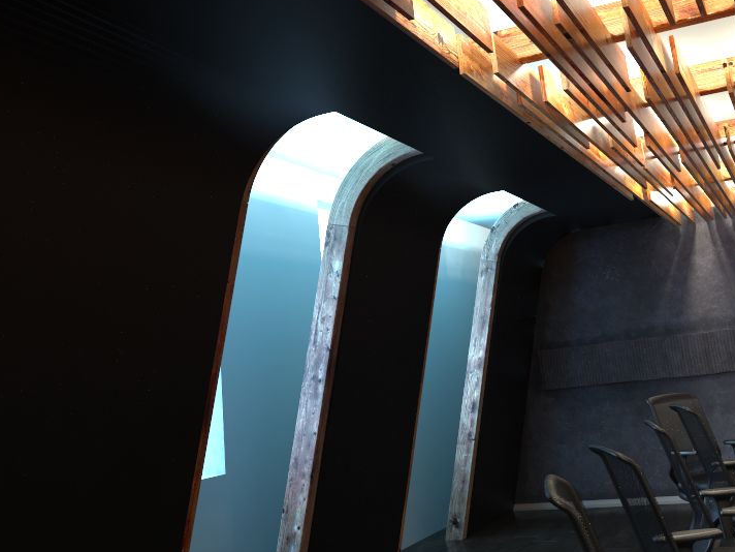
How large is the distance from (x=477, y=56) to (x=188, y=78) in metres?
1.40

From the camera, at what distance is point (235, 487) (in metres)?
6.94

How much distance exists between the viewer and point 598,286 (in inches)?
416

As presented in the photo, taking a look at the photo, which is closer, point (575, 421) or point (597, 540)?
point (597, 540)

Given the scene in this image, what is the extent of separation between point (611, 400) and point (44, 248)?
25.6 ft

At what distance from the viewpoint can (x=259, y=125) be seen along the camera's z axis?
4902mm

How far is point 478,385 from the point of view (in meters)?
9.42

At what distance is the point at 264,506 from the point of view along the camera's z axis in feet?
23.8

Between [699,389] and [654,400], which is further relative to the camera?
[699,389]

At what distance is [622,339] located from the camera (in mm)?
10405

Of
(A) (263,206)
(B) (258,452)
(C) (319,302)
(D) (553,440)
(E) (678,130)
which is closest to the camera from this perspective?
(E) (678,130)

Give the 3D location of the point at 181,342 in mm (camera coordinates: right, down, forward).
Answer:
(-973, 336, 4925)

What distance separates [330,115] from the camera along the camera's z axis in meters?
6.83

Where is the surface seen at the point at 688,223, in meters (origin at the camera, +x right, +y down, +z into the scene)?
(3.63, -0.58, 10.13)

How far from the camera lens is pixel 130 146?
14.1 feet

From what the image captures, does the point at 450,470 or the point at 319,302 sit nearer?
the point at 319,302

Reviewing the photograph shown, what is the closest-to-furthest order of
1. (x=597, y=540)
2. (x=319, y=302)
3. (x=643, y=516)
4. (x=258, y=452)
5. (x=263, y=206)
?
(x=597, y=540) → (x=643, y=516) → (x=319, y=302) → (x=258, y=452) → (x=263, y=206)

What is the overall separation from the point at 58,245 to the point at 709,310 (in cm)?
786

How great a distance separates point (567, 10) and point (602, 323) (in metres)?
7.48

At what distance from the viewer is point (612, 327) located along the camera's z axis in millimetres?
10465

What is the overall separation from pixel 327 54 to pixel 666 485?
302 inches

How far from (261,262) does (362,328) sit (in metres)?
1.26

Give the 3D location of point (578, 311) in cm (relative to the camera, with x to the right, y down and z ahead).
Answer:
(246, 41, 1065)
